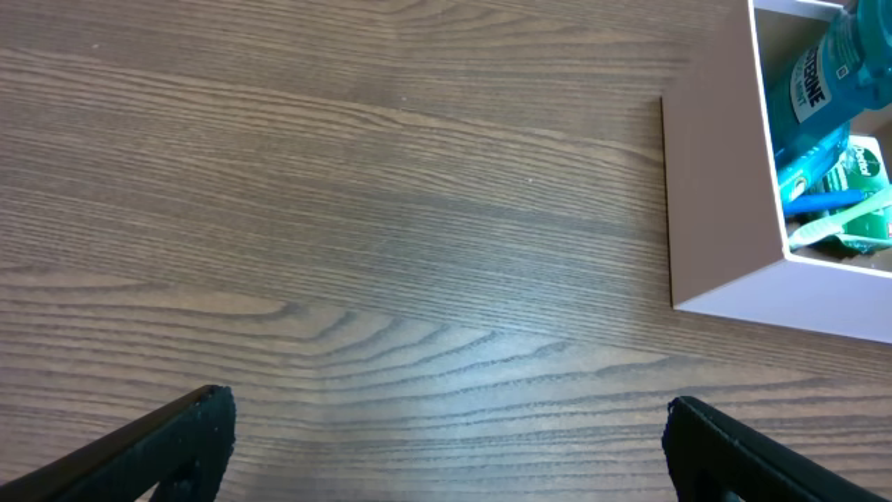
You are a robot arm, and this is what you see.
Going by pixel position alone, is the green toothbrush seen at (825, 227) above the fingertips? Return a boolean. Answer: True.
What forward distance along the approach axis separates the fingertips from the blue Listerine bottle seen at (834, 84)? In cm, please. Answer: Something like 20.7 cm.
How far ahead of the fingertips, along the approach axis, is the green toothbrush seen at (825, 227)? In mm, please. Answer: Close to 219 mm.
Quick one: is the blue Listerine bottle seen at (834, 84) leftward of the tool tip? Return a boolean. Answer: False
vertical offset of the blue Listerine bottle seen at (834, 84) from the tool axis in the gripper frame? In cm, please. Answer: Go 4.5 cm up.
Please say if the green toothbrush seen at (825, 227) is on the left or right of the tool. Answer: Should be right.
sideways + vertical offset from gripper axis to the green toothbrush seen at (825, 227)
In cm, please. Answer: Move the gripper 26.5 cm right and 5.1 cm down.
